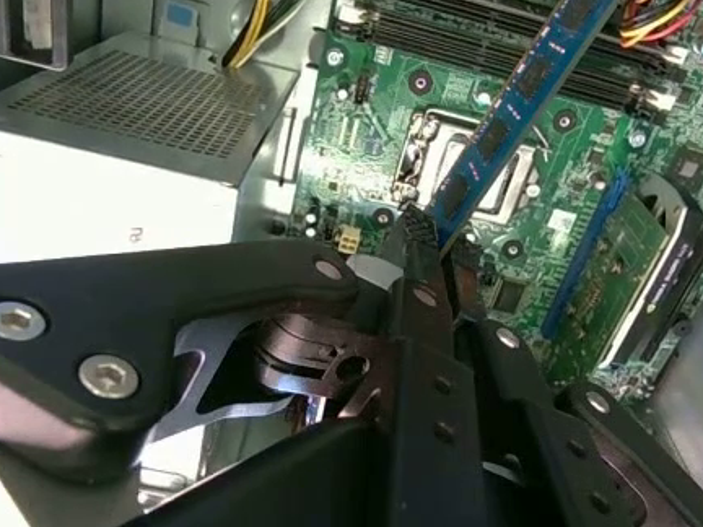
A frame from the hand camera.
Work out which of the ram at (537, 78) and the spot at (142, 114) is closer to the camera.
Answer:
the ram at (537, 78)
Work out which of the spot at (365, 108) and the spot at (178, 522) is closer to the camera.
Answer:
the spot at (178, 522)
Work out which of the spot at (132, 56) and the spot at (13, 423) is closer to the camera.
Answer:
the spot at (13, 423)
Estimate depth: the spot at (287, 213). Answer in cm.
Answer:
roughly 36.0 centimetres
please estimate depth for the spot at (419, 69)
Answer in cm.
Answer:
roughly 31.5 centimetres
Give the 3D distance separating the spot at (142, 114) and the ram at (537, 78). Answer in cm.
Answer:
roughly 14.0 centimetres
